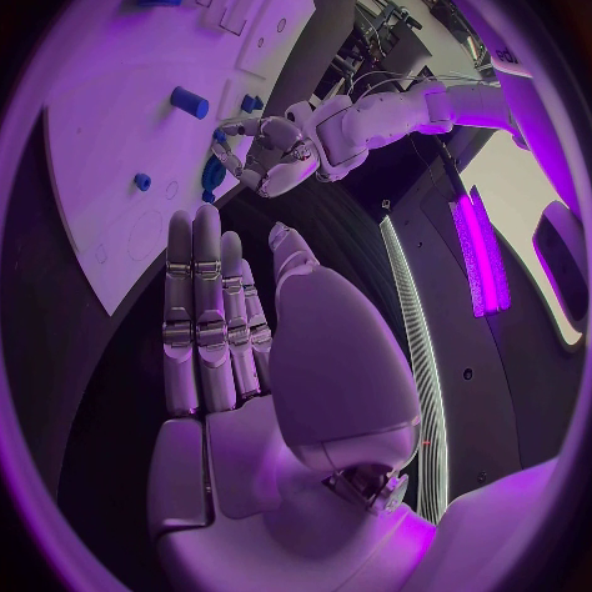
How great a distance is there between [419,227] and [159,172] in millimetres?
3055

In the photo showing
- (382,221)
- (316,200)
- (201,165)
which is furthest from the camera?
(382,221)

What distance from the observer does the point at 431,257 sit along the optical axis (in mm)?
1853

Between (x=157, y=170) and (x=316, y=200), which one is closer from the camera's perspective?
(x=157, y=170)

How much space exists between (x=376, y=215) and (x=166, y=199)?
358.2cm

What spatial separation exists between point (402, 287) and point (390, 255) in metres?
0.653

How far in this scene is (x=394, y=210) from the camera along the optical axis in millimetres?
2871

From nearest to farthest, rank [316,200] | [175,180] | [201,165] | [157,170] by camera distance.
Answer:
[157,170], [175,180], [201,165], [316,200]

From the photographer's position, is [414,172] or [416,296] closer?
[416,296]

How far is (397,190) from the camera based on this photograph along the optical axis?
270.9cm

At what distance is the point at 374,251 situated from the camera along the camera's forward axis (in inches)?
84.47

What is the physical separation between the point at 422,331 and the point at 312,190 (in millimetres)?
1824

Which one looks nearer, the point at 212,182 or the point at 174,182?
the point at 174,182

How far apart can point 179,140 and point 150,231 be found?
10.6 cm

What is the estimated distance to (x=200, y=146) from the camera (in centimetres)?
18.3

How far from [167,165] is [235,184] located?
0.912 ft

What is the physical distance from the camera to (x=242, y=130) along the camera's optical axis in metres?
0.197

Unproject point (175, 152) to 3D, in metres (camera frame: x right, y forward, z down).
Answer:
(-0.147, 0.145, -0.141)

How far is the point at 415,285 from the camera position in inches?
77.59

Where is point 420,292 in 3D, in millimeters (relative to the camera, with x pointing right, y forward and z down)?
(1637, 1868, -30)

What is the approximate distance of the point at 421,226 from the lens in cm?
215.9

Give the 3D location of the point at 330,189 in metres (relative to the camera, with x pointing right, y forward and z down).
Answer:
(0.472, 2.088, -1.162)

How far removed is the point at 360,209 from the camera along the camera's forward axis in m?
2.675
